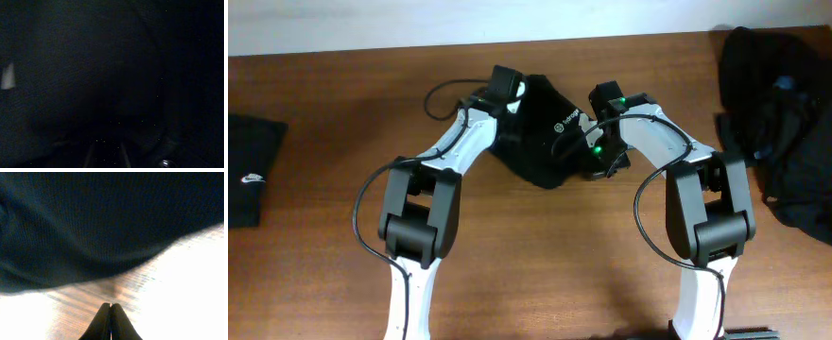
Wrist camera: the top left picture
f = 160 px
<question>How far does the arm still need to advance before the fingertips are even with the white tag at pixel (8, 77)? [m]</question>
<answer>About 0.032 meters</answer>
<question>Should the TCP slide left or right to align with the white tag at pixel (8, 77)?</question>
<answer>Left</answer>
